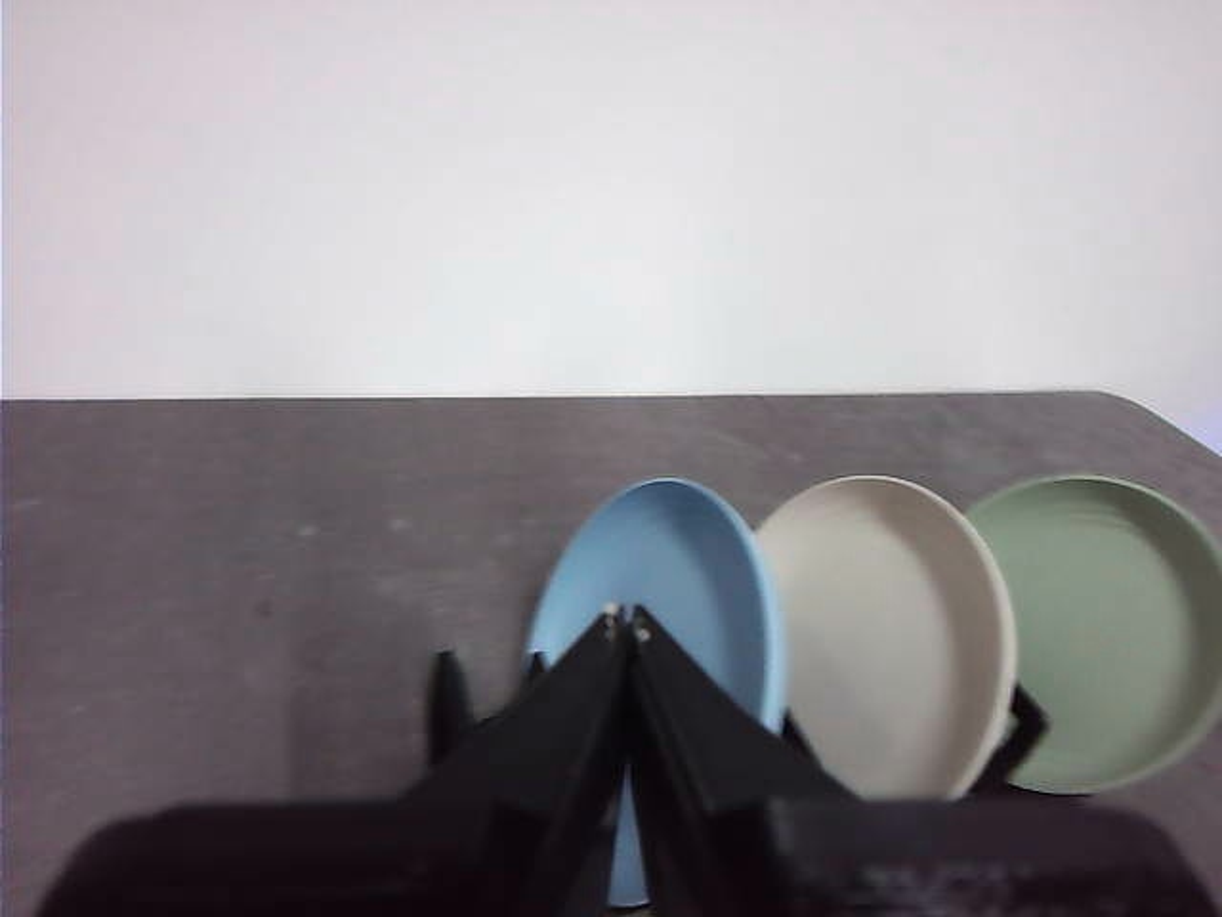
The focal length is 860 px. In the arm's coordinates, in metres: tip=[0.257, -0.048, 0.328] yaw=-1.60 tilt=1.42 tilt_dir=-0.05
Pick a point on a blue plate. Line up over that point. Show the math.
Blue plate: pixel (678, 583)
Where the gripper would land: below the image
Offset right in the image ≈ 0.059 m
Offset up in the image ≈ 0.267 m
Image right, in the arm's axes = (cos(yaw), sin(yaw)) = (cos(-1.60), sin(-1.60)) = (-0.029, -1.000)
Image up, in the arm's axes = (-sin(yaw), cos(yaw)) = (1.000, -0.029)
Move = offset right × image right + offset up × image up = 0.059 × (-0.029, -1.000) + 0.267 × (1.000, -0.029) = (0.265, -0.067) m
New position = tip + move = (0.257, -0.048) + (0.265, -0.067) = (0.522, -0.115) m
Distance to move = √(0.265² + (-0.067)²) = 0.273 m
Already lined up (within 0.02 m)? 0.273 ≥ 0.02, so no
